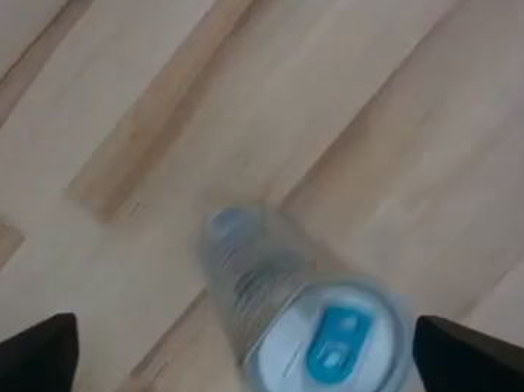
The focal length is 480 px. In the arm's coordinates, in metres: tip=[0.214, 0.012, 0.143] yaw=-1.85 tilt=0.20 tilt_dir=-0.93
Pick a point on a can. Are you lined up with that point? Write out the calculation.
Can: pixel (317, 324)
Spot straight below the gripper: (197, 240)
Error right in the image: about 0.023 m
Error up in the image: about -0.005 m
Image right, in the arm's axes = (cos(yaw), sin(yaw)) = (cos(-1.85), sin(-1.85)) = (-0.276, -0.961)
Image up, in the arm's axes = (-sin(yaw), cos(yaw)) = (0.961, -0.276)
Move = error right * image right + error up * image up = 0.023 * (-0.276, -0.961) + (-0.005) * (0.961, -0.276) = (-0.011, -0.021) m
New position = tip + move = (0.214, 0.012) + (-0.011, -0.021) = (0.203, -0.009) m
Distance to move = sqrt((-0.011)^2 + (-0.021)^2) = 0.024 m
Lined up (within 0.02 m)? 0.024 >= 0.02, so no
